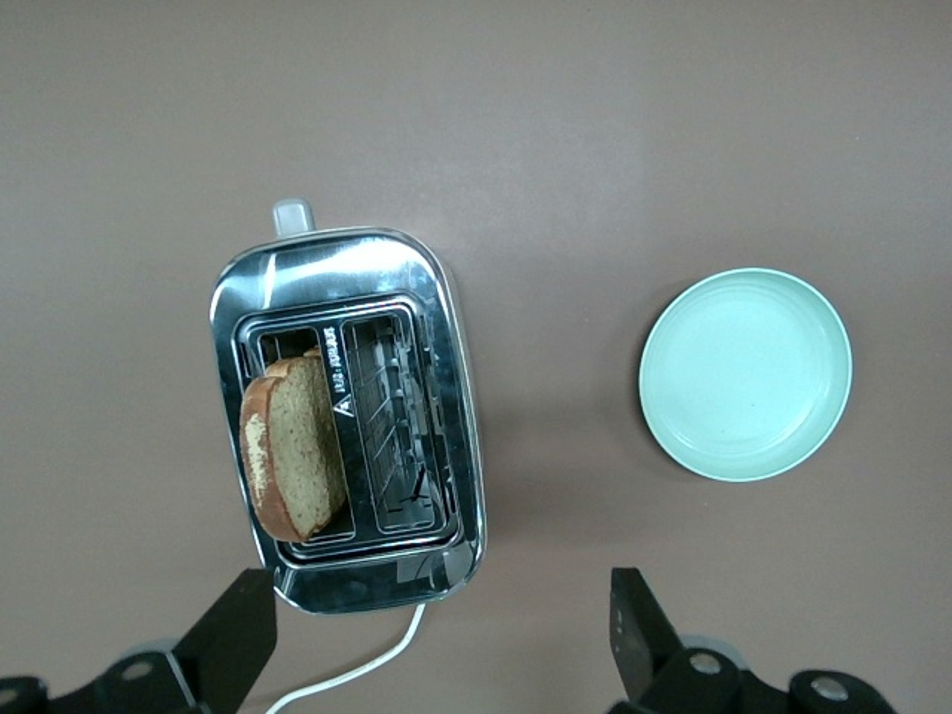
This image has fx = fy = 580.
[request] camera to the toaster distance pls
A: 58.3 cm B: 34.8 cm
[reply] B
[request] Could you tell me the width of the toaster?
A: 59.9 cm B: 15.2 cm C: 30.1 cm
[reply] B
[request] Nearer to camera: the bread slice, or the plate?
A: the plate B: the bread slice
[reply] B
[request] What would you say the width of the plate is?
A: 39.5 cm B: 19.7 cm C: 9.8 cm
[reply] B
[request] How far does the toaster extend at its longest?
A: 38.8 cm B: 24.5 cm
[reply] B
